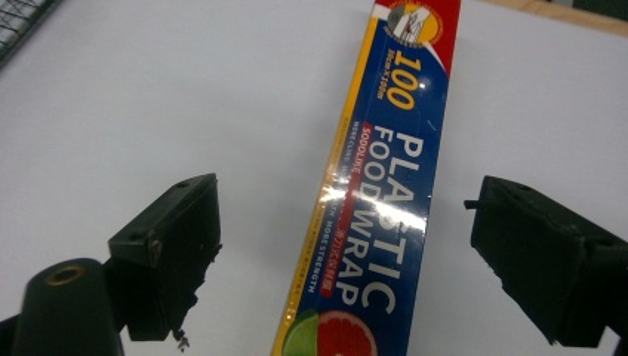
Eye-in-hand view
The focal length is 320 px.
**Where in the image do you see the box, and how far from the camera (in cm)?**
(378,193), 14.9 cm

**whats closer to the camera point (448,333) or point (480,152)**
Point (448,333).

